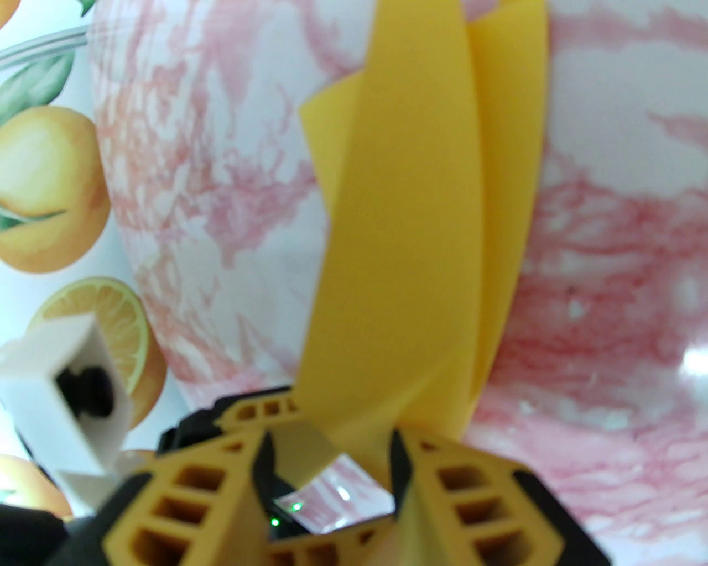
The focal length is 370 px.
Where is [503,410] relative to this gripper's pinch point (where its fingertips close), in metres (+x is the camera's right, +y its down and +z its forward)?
(0.050, -0.005, 0.009)

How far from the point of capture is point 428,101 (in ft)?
0.267

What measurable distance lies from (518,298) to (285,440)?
0.371 feet

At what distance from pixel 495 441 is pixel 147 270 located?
38.5 centimetres

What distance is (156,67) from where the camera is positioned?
196mm

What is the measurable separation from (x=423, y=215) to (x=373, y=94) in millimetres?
35

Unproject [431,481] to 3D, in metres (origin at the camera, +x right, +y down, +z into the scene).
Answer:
(0.019, 0.042, 0.062)

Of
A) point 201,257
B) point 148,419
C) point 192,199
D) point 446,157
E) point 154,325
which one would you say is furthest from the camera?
point 148,419

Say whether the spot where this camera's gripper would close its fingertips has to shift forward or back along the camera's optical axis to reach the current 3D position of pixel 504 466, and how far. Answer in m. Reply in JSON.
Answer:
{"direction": "back", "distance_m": 0.026}

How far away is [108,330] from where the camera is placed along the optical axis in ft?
1.698

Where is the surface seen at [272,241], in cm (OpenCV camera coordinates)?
(-2.7, -1.2, 15.9)

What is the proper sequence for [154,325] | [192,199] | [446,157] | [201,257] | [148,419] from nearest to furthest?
[446,157] < [192,199] < [201,257] < [154,325] < [148,419]

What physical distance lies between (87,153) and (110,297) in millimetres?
238

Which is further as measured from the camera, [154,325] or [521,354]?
[154,325]

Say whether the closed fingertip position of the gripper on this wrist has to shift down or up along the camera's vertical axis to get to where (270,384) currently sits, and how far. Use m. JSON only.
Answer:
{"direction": "down", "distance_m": 0.024}

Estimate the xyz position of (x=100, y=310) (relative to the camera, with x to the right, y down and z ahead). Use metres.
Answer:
(-0.381, 0.068, 0.508)

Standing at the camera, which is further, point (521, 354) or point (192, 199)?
point (192, 199)

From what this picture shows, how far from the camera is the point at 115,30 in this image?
254 mm

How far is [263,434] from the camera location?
83 mm

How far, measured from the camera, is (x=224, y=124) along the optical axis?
6.12 inches

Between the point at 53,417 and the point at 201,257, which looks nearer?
the point at 53,417

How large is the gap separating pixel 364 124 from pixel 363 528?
0.117 meters

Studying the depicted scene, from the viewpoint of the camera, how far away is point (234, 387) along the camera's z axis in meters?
0.283

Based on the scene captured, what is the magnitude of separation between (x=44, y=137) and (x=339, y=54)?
0.581 meters

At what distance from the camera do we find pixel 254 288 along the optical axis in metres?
0.188

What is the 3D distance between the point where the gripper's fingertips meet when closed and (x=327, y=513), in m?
0.234

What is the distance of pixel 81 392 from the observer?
84mm
